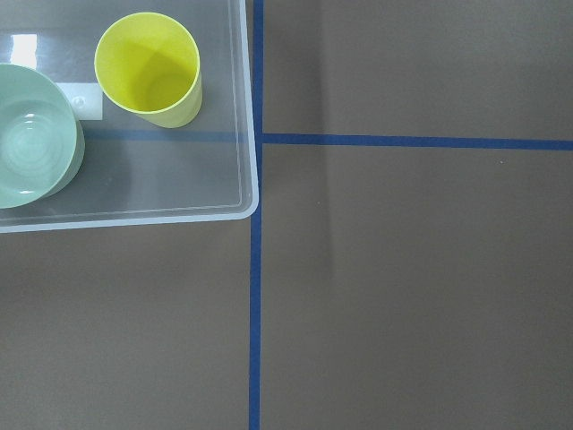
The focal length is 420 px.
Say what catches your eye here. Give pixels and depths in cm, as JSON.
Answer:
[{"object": "bowl", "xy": [31, 134], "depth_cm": 38.1}, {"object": "cup", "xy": [148, 67], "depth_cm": 37.1}]

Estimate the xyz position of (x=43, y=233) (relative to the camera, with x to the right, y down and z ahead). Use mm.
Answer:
(-222, 14, 380)

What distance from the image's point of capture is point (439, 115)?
408mm

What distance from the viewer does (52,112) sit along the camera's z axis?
382 mm

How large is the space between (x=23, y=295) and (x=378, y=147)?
1.167 ft

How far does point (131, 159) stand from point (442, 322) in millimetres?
333

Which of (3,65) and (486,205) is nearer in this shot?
(3,65)

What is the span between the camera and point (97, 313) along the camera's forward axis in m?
0.380

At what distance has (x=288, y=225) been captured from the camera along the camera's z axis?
0.394 meters

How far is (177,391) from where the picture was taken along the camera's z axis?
1.251 feet

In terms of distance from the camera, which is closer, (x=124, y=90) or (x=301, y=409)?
(x=124, y=90)

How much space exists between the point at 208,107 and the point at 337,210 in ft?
0.514

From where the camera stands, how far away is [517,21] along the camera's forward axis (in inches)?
16.41

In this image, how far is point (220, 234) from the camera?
390 mm

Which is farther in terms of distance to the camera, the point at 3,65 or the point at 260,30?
the point at 260,30

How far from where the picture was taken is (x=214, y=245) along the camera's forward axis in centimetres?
38.9

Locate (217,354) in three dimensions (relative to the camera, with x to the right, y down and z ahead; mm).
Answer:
(-65, 126, 385)

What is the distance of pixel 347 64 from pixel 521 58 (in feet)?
0.580
